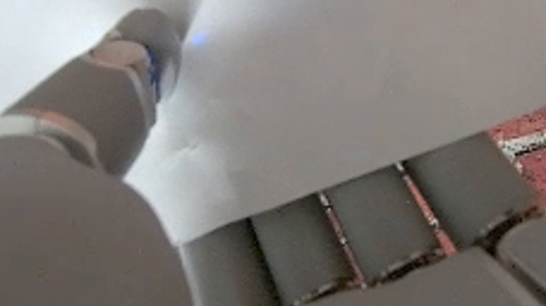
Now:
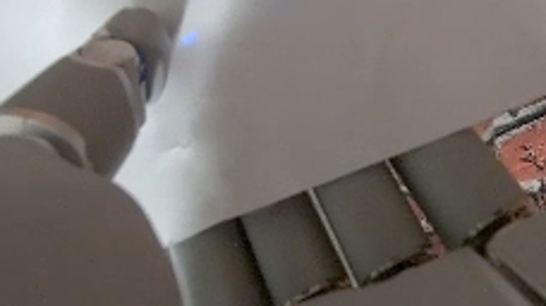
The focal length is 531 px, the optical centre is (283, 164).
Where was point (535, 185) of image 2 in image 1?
hidden
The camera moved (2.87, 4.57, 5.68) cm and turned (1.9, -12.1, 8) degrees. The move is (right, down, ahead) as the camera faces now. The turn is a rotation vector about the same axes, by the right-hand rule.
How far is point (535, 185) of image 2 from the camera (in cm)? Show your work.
In image 1: hidden, so can't triangulate
Depth ~ 58.9 cm
